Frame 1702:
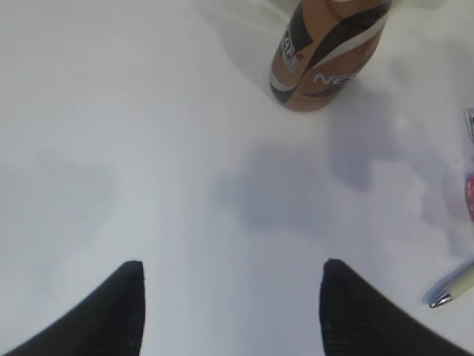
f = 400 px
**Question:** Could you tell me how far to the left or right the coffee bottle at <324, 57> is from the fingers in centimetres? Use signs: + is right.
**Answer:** +5.7

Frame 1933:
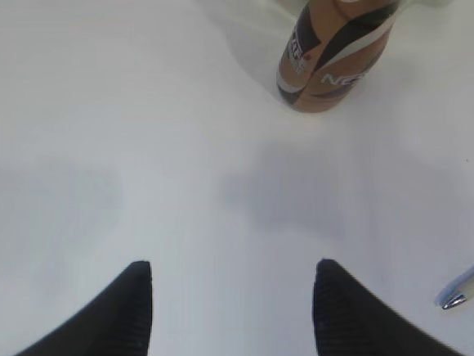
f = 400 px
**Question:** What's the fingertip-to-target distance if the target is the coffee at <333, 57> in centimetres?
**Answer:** 17.6

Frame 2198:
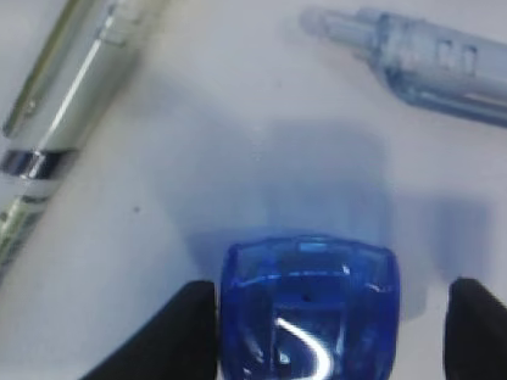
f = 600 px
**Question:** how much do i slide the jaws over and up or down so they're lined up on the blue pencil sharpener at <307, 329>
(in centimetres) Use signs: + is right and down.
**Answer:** -0.5, +0.1

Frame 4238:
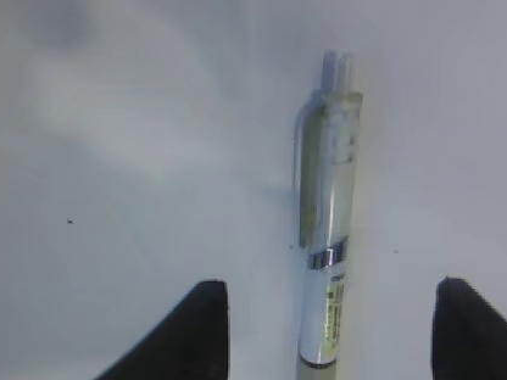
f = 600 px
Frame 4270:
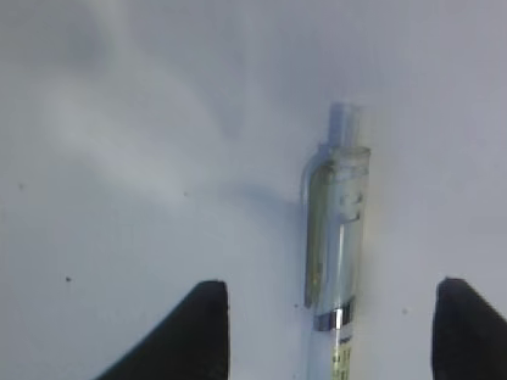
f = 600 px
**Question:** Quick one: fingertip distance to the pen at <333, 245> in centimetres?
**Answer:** 4.2

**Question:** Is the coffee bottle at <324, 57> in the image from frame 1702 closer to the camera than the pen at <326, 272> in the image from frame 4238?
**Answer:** no

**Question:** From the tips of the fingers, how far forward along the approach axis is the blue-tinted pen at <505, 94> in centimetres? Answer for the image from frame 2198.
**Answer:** 1.1

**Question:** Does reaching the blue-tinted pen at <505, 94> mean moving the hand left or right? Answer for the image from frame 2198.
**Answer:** right

